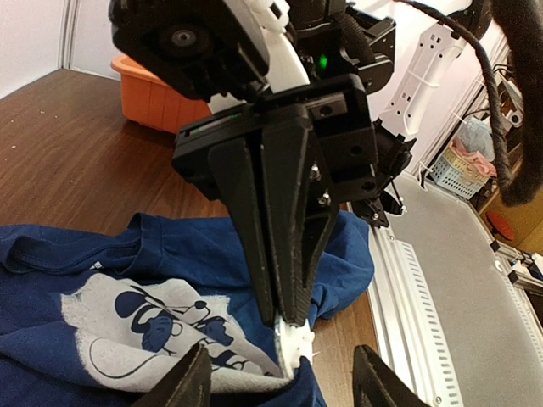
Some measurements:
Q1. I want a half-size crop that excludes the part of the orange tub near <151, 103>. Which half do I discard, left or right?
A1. Left

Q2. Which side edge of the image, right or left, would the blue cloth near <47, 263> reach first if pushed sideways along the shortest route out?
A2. Left

